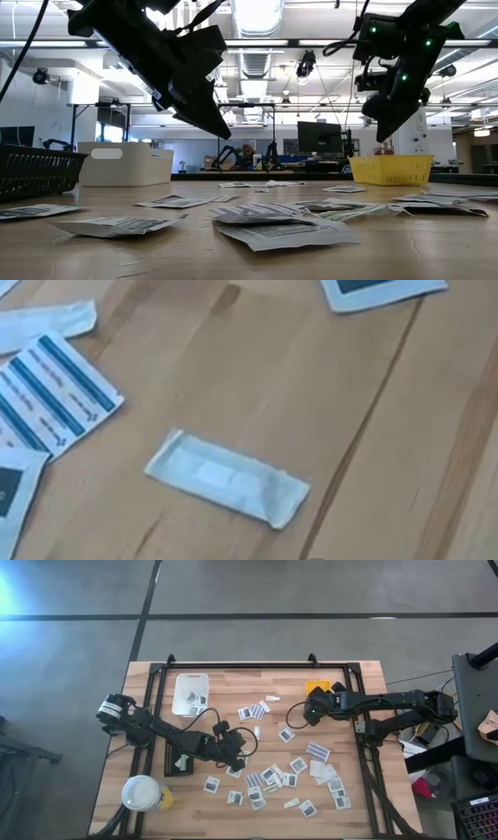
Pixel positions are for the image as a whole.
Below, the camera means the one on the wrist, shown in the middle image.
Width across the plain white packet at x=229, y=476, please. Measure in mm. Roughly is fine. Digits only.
22
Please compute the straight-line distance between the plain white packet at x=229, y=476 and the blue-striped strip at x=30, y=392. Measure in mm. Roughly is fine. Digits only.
99
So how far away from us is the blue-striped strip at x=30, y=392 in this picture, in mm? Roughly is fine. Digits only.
239
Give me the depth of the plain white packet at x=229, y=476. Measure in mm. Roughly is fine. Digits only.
210
